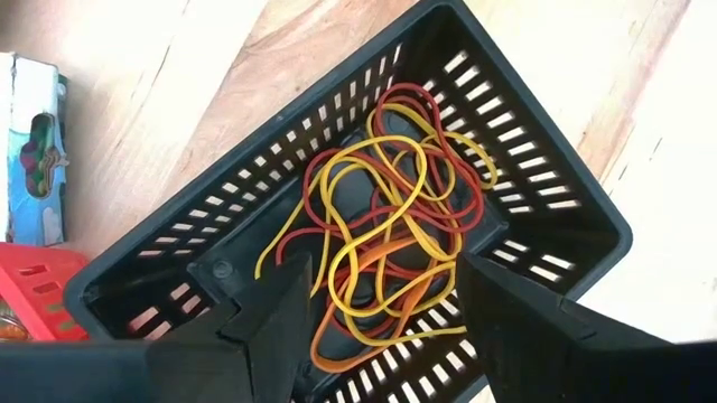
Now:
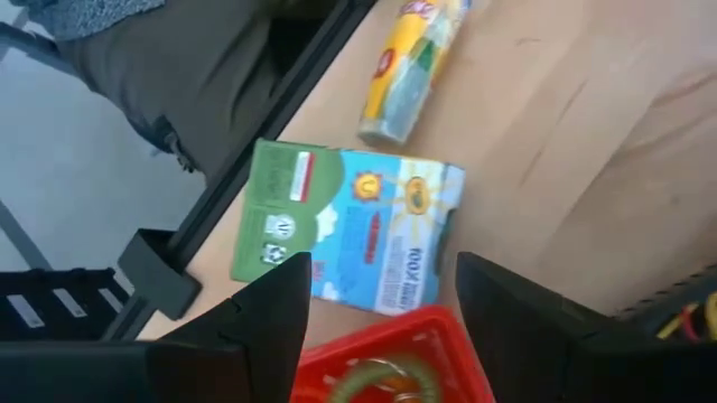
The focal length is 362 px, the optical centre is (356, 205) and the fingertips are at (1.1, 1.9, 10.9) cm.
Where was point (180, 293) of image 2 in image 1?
out of view
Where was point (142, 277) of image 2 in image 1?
out of view
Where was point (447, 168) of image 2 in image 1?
[16, 61]
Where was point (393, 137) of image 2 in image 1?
out of view
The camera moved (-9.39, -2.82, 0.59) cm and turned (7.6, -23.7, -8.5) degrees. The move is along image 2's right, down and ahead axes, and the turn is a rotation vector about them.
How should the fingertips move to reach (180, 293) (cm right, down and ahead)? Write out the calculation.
Same point in image 1: out of view, so can't triangulate
Depth by eye ≈ 22.1 cm
Right of the camera = (x - centre x) × depth / focal length = (180 - 356) × 22.1 / 362 = -10.7 cm
Down from the camera = (y - centre y) × depth / focal length = (293 - 205) × 22.1 / 362 = 5.4 cm
From the fingertips = (right, down, depth) - fingertips = (-10.7, 5.4, 22.1) - (1.1, 1.9, 10.9) = (-11.8, 3.5, 11.2) cm
Between the fingers? no
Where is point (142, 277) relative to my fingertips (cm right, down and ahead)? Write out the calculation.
Same point in image 1: out of view, so can't triangulate
Depth by eye ≈ 23.0 cm
Right of the camera = (x - centre x) × depth / focal length = (142 - 356) × 23.0 / 362 = -13.6 cm
Down from the camera = (y - centre y) × depth / focal length = (277 - 205) × 23.0 / 362 = 4.6 cm
From the fingertips = (right, down, depth) - fingertips = (-13.6, 4.6, 23.0) - (1.1, 1.9, 10.9) = (-14.7, 2.7, 12.1) cm
Between the fingers? no
